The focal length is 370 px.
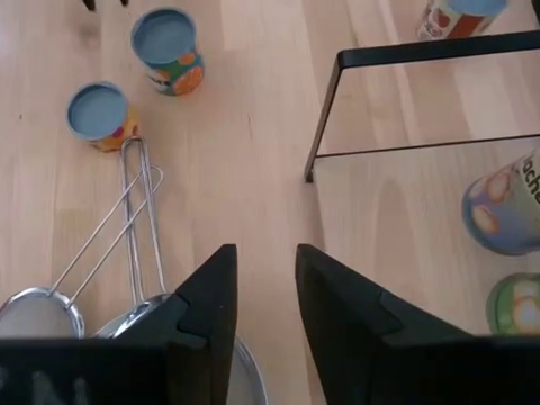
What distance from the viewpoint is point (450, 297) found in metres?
0.290

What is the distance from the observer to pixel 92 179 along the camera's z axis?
36.2 cm

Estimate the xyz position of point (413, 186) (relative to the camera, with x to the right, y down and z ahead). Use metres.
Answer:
(0.119, -0.014, 0.316)

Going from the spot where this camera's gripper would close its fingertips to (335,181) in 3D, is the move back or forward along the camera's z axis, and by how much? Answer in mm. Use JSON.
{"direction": "forward", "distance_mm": 206}

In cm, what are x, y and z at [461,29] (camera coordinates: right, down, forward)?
(18.4, -16.7, 36.5)

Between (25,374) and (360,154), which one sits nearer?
(25,374)

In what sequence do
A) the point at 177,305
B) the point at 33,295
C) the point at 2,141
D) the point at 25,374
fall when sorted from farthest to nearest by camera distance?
the point at 2,141 → the point at 33,295 → the point at 177,305 → the point at 25,374

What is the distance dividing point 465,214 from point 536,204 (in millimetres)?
73

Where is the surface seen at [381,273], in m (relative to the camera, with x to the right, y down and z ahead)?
(0.087, 0.056, 0.294)

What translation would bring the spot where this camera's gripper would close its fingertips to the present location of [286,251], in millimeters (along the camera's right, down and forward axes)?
(14, 28, 235)

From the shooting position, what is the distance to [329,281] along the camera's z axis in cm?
8.1

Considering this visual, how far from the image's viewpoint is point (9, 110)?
381mm

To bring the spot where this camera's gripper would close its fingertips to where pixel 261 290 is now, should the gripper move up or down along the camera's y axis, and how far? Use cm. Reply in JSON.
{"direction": "down", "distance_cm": 6.3}

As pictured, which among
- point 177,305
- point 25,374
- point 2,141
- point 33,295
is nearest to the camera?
point 25,374

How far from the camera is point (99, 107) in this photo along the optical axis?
0.351 m

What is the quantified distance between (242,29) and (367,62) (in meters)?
0.261

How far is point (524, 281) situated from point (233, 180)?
0.247 meters

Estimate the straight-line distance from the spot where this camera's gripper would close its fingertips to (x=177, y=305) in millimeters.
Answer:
48

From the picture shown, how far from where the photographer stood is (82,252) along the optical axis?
1.121ft

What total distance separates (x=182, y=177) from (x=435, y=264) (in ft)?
0.787

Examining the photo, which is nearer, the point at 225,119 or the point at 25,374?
the point at 25,374

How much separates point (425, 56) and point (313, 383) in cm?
26.3

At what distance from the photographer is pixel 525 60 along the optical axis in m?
0.399

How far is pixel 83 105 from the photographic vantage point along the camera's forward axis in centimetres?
35.1

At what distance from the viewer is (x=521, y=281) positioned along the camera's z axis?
10.67 inches

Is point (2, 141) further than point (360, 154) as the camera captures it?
Yes

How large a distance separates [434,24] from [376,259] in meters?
0.252
